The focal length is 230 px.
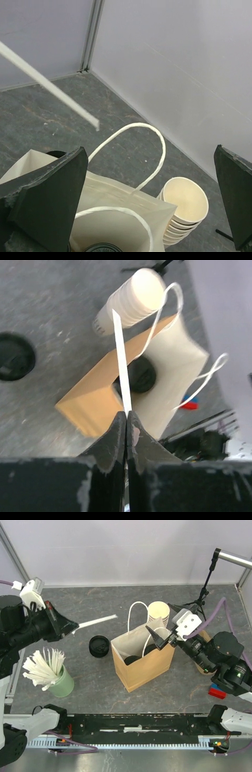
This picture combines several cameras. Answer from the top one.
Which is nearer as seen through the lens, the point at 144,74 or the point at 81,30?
the point at 144,74

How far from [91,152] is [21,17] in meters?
0.466

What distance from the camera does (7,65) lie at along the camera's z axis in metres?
0.805

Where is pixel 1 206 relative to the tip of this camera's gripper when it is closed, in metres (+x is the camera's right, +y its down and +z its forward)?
(-0.052, 0.006, -0.079)

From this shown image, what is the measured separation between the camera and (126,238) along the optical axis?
368 mm

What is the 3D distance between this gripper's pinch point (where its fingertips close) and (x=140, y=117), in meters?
0.724

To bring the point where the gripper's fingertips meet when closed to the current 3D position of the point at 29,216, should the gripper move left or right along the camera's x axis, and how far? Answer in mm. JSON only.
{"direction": "left", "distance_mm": 50}

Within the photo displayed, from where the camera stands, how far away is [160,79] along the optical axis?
797mm

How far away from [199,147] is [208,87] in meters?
0.215

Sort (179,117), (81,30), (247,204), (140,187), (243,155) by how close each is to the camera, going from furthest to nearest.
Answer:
(81,30), (179,117), (243,155), (140,187), (247,204)

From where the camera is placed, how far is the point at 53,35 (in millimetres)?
848

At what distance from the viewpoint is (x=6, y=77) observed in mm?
832

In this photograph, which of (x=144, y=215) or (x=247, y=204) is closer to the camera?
(x=247, y=204)

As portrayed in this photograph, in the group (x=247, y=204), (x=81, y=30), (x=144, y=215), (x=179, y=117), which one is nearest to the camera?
(x=247, y=204)

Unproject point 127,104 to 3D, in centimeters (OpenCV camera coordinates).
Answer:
(1.0, -8.7, 91.0)

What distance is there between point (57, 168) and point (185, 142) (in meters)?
0.740

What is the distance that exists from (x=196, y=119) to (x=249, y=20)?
0.330 meters

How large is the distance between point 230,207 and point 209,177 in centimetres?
67.9

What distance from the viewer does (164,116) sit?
833 millimetres

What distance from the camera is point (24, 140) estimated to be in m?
0.649

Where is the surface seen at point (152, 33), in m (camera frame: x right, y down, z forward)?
(0.093, -0.312, 0.762)

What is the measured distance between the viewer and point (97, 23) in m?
0.908

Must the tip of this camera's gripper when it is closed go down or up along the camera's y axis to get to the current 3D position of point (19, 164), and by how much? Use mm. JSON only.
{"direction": "down", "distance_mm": 30}

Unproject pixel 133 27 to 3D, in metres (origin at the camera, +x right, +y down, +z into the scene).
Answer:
(0.027, -0.351, 0.809)

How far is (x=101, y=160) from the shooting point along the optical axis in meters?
0.672

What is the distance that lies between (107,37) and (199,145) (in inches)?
21.52

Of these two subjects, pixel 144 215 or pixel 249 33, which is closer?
pixel 144 215
